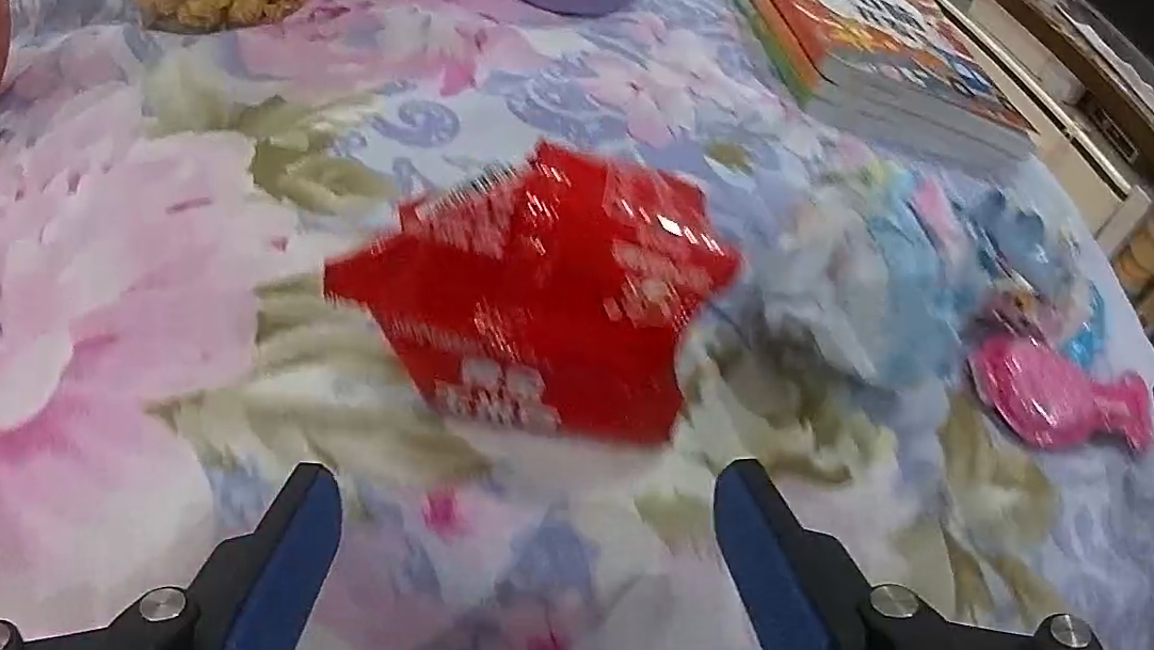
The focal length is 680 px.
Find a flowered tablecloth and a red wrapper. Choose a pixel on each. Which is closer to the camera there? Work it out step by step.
Flowered tablecloth: pixel (38, 319), depth ≈ 14.9 cm
Red wrapper: pixel (534, 292), depth ≈ 12.7 cm
Compare the depths: 12.7 < 14.9
Answer: red wrapper
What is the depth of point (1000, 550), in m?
0.153
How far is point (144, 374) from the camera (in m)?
0.147
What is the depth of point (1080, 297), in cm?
22.6
